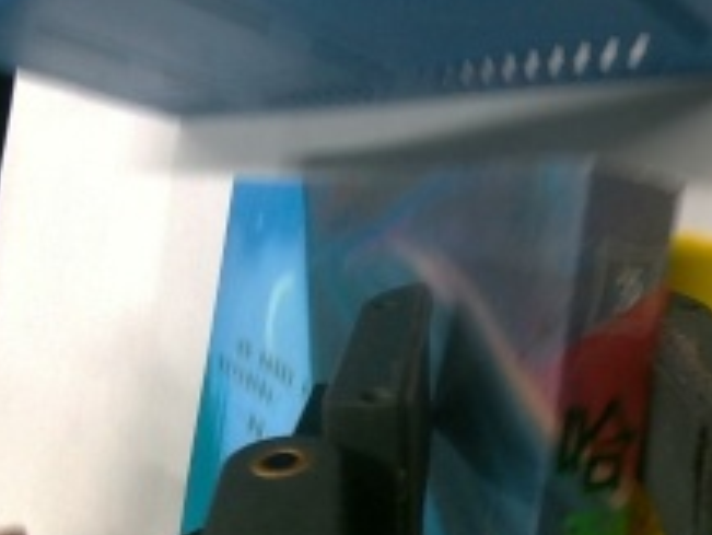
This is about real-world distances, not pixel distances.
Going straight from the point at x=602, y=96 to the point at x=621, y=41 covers 1.1 inches.
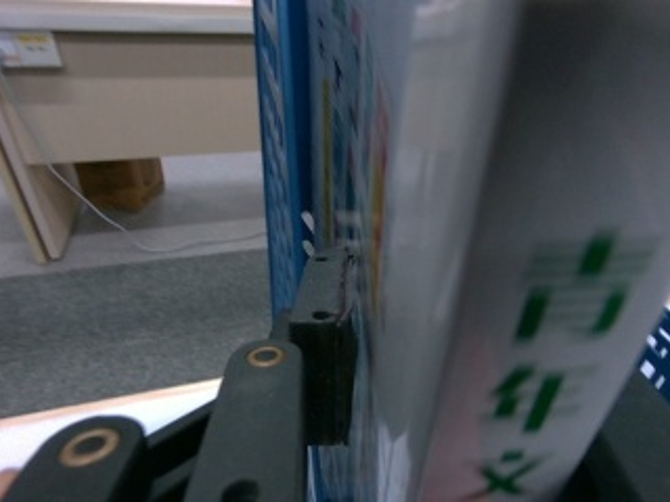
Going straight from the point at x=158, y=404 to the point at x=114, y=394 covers 36.1 inches.
